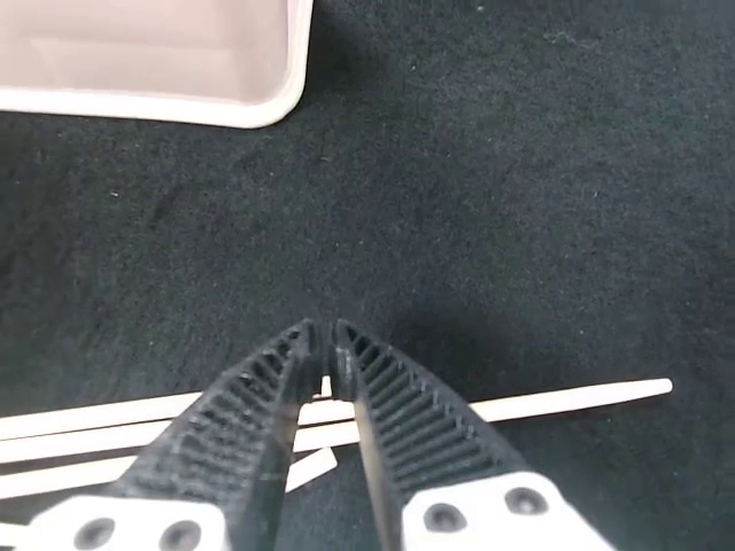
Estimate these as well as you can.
what depth is the point at column 438, row 363 at
[cm]
Answer:
~15.6 centimeters.
I need the actual distance from the point at column 447, row 155 to the point at column 17, row 152, not the on-screen one. [cm]
Answer:
~14.0 centimeters.
How far away from the viewer does the point at column 296, row 127 sit? [cm]
Answer:
~17.3 centimeters.
how far away is the point at column 609, row 371 from the camera in this shot
[cm]
Answer:
~15.6 centimeters.
